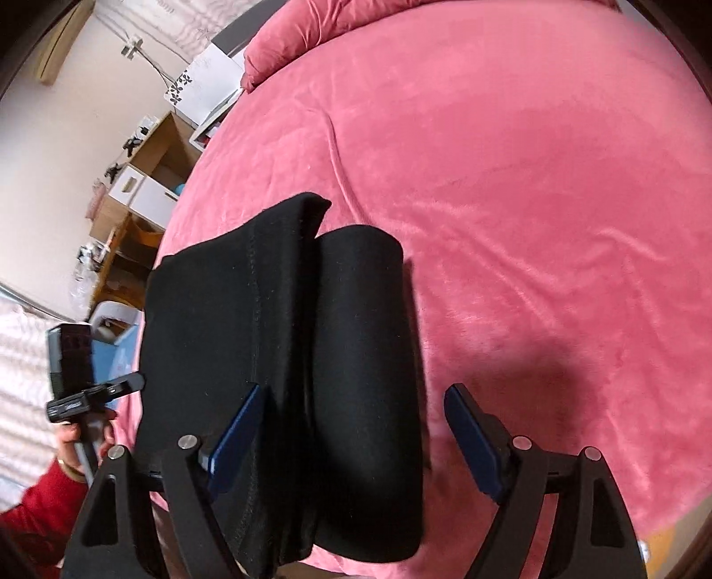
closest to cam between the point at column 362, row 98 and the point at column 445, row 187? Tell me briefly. The point at column 445, row 187 is nearer.
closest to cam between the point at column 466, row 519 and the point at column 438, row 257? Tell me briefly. The point at column 466, row 519 is nearer.
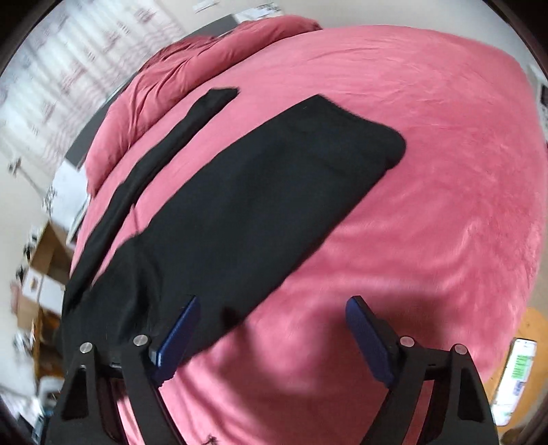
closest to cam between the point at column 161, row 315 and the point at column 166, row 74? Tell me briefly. The point at column 161, row 315 is nearer.
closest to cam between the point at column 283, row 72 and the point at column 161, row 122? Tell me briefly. The point at column 283, row 72 is nearer.
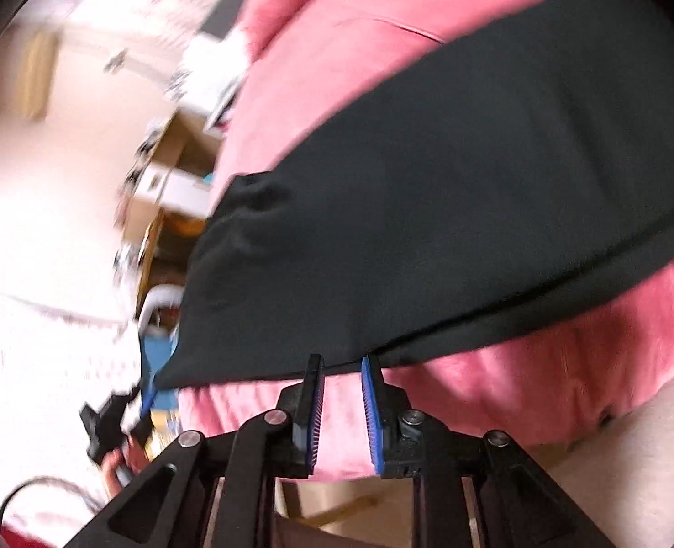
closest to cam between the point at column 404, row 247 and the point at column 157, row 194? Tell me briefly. The point at column 404, row 247 is nearer.
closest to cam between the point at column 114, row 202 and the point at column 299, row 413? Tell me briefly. The point at column 299, row 413 is nearer.
